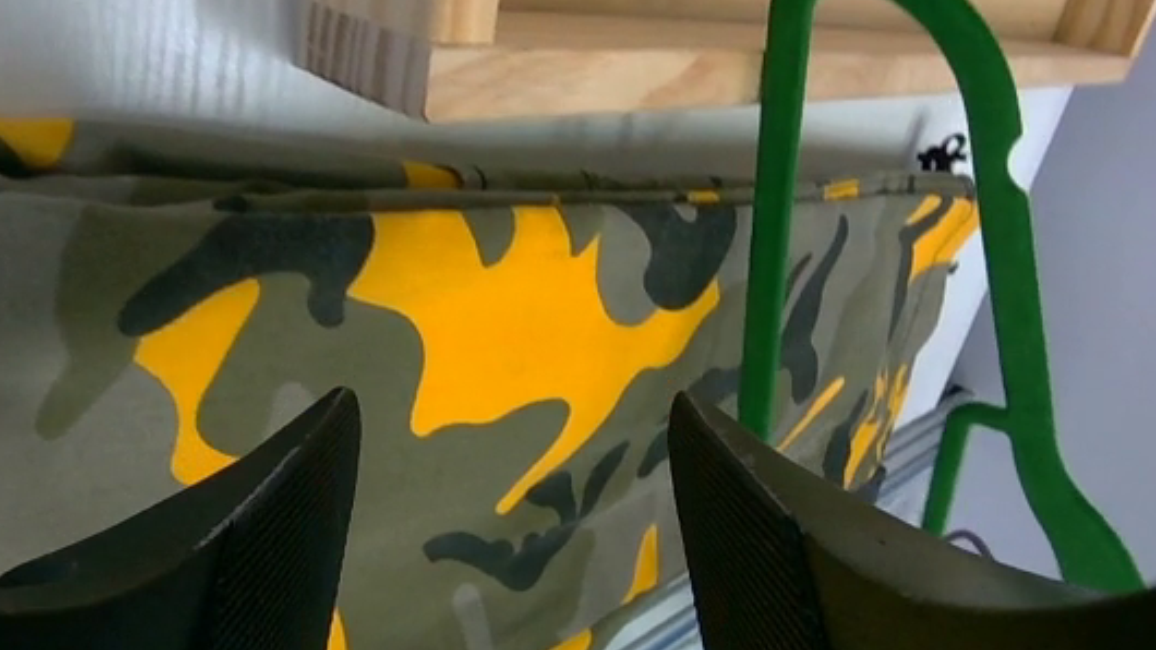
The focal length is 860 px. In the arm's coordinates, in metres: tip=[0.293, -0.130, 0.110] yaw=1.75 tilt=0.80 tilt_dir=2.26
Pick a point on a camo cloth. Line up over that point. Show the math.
Camo cloth: at (94, 308)
Going straight down, the gripper lands at: (343, 290)
Gap right in the picture ≈ -0.048 m
Gap up in the picture ≈ 0.014 m (measured parallel to the ground, though from here the point appears below the landing spot)
Picture right, in the arm's axes = (cos(yaw), sin(yaw)) = (cos(1.75), sin(1.75)) = (-0.178, 0.984)
Picture up, in the arm's axes = (-sin(yaw), cos(yaw)) = (-0.984, -0.178)
Move = gap right · picture right + gap up · picture up = -0.048 · (-0.178, 0.984) + 0.014 · (-0.984, -0.178) = (-0.005, -0.050) m
Goal = tip + move = (0.293, -0.130) + (-0.005, -0.050) = (0.288, -0.180) m
Length of the move = √((-0.005)² + (-0.050)²) = 0.050 m
Lined up to begin with (within 0.02 m)? 0.050 ≥ 0.02, so no
